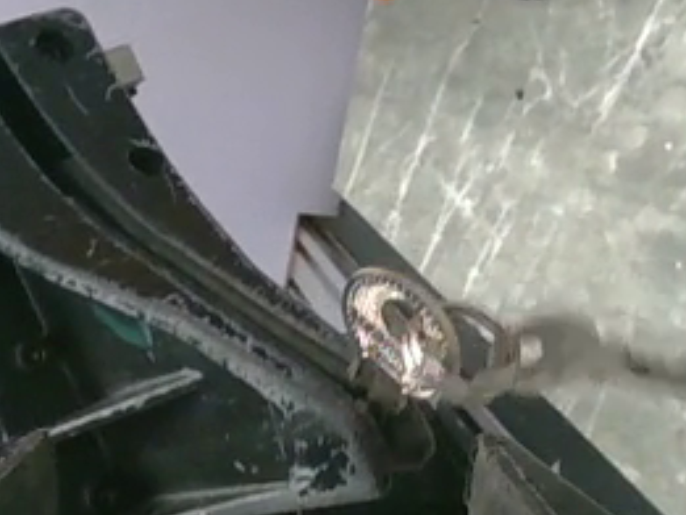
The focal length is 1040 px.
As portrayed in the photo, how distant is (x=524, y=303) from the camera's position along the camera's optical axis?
46.7 centimetres

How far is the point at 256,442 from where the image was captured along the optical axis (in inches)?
6.37

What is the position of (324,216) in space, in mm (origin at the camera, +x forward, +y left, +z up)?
(769, 14, 29)

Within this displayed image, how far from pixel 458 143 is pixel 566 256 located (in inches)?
5.07

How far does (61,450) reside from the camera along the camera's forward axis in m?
0.18

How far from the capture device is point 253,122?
29.10 inches

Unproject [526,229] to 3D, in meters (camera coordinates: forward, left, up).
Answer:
(0.471, -0.083, 0.012)

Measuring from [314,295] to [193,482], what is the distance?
0.56 meters

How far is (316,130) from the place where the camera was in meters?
0.75

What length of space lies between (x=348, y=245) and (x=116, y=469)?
52.5cm

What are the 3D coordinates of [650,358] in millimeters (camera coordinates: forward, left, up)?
(377, -111, -37)

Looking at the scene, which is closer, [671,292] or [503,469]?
[503,469]

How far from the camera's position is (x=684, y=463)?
1.160ft

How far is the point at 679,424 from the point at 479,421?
0.513 ft

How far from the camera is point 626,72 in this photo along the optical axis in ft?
1.34

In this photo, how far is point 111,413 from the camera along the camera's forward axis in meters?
0.18

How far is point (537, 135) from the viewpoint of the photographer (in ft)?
1.54

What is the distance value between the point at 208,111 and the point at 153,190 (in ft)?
1.80

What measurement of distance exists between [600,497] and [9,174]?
29.0 centimetres
